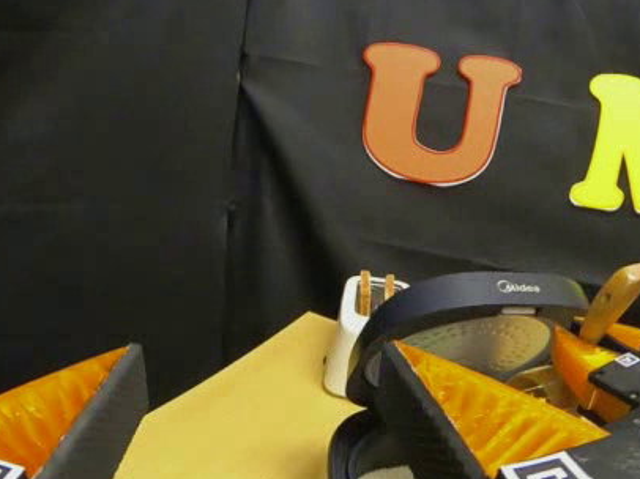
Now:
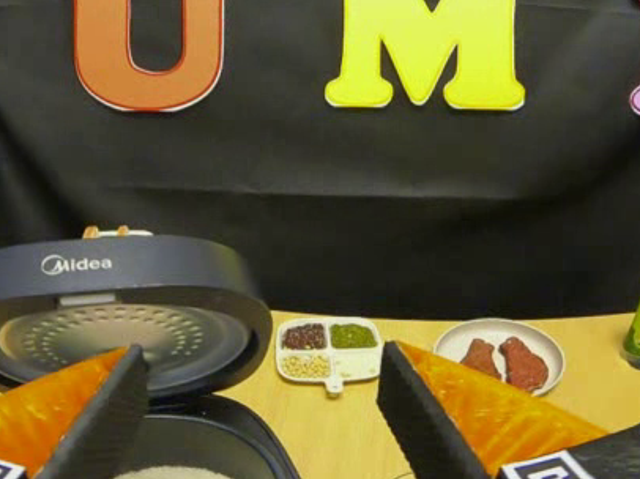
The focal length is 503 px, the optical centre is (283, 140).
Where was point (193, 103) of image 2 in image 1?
[461, 182]
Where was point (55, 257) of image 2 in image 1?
[505, 281]
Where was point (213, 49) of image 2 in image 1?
[488, 140]
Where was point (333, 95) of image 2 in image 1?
[576, 195]
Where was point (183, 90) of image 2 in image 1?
[455, 170]
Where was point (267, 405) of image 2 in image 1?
hidden
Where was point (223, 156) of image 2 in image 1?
[474, 231]
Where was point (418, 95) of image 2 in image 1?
out of view
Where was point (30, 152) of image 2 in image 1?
[299, 194]
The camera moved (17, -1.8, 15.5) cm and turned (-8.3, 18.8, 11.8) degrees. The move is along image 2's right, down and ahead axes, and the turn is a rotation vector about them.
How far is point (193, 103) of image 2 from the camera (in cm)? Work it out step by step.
Match in image 1: (461, 182)
Lens distortion: too large to triangulate
Estimated depth ≈ 80.8 cm
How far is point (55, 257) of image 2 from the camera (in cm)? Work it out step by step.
Match in image 1: (505, 281)
Lens distortion: too large to triangulate
Estimated depth ≈ 22.3 cm
